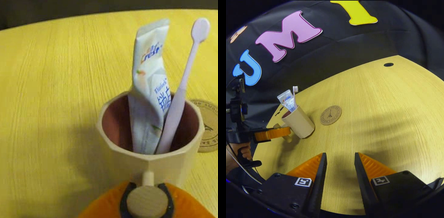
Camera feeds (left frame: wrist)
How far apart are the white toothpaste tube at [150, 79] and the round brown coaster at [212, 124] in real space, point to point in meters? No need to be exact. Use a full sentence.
The vector from the white toothpaste tube at [150, 79] to the round brown coaster at [212, 124] has a length of 0.17 m.
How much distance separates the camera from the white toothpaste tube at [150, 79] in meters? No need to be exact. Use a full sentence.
The image puts the white toothpaste tube at [150, 79] at a depth of 0.13 m.
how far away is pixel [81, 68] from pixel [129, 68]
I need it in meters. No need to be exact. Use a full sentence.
Measured in 3D, the distance from pixel [129, 68] to pixel [81, 68] is 0.08 m.
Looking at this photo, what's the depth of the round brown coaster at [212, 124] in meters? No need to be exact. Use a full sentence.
Seen from the camera, the round brown coaster at [212, 124] lies at a depth of 0.25 m.
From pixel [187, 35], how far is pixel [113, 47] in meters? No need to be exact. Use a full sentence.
In the real scene, pixel [187, 35] and pixel [113, 47] are separated by 0.17 m, point to point.
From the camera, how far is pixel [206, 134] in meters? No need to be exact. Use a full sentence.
The distance between the lens and pixel [206, 134] is 0.24 m.
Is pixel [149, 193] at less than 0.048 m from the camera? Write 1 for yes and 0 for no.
0
